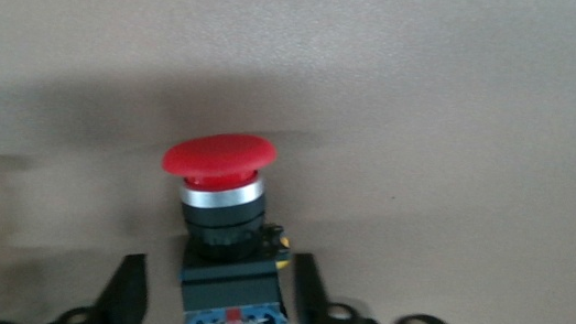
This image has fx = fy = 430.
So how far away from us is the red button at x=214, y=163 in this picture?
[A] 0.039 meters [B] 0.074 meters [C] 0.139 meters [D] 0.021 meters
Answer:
C
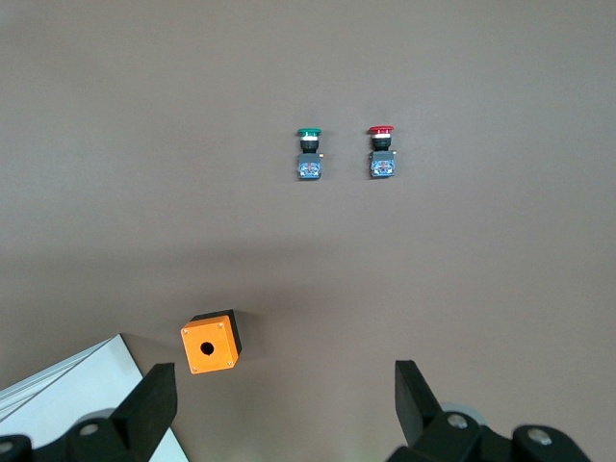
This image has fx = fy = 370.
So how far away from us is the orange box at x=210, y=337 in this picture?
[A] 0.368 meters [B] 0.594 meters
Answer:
B
